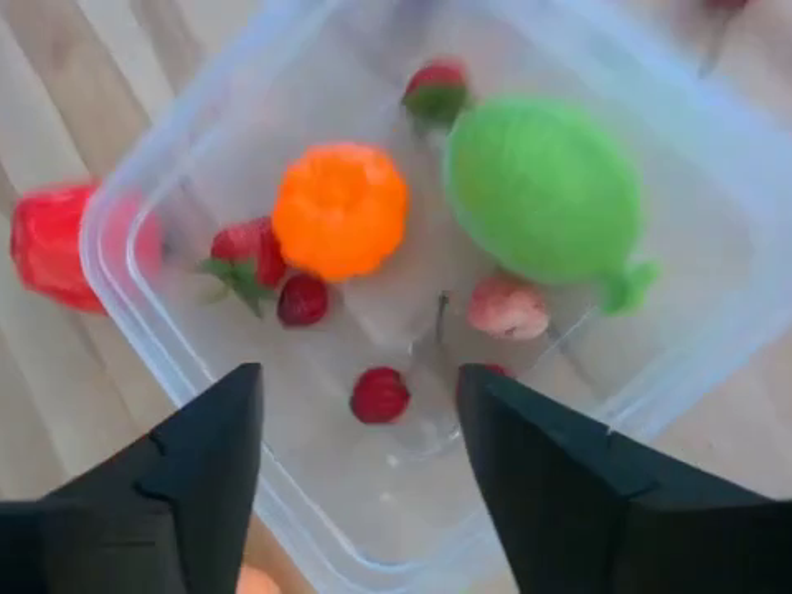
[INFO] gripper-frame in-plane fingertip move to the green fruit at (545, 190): right 5.5 centimetres; up 2.9 centimetres
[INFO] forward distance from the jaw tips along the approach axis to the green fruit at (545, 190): 6.5 centimetres
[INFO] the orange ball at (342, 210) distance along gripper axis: 9.2 centimetres
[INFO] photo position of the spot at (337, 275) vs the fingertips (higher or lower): higher
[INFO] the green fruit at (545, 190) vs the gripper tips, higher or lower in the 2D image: higher
